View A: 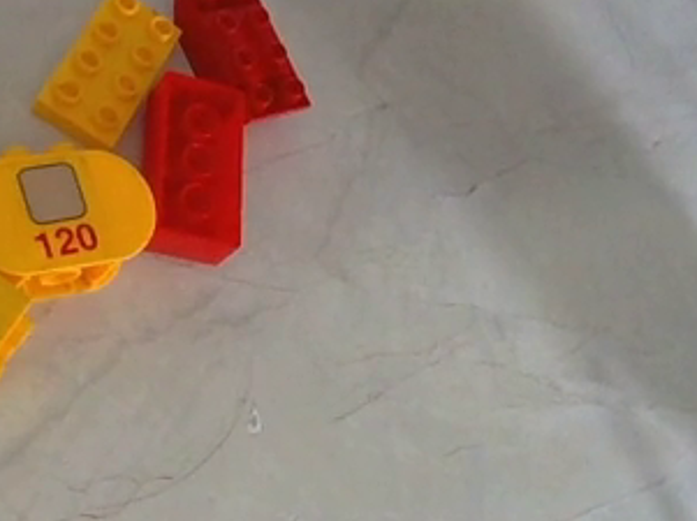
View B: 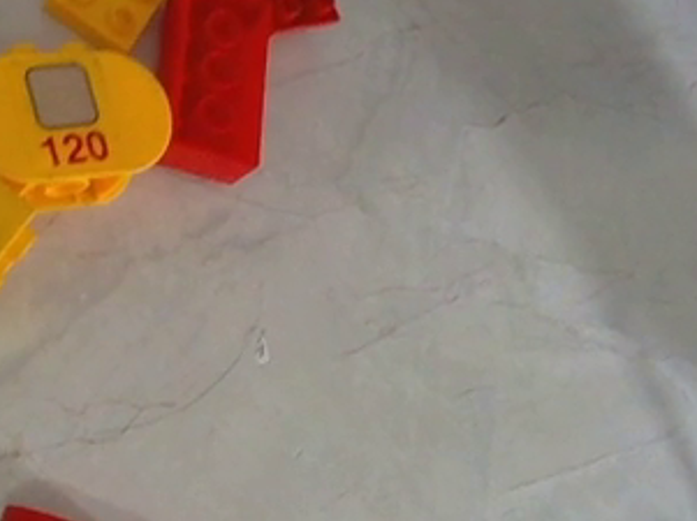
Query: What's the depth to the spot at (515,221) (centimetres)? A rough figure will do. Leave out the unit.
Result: 39
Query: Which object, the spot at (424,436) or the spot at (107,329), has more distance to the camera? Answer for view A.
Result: spot at (424,436)
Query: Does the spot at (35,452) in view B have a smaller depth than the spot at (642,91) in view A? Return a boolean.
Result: True
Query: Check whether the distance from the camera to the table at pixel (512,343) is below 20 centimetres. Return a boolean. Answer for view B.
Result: False
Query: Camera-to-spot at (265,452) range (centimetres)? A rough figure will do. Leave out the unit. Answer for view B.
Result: 29
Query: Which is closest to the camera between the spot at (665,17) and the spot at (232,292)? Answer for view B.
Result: spot at (232,292)
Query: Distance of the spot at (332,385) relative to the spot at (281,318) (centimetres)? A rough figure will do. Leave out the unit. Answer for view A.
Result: 3
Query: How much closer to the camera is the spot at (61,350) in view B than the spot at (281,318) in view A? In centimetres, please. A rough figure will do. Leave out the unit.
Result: 8
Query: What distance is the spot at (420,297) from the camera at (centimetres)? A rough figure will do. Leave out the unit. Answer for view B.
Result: 35
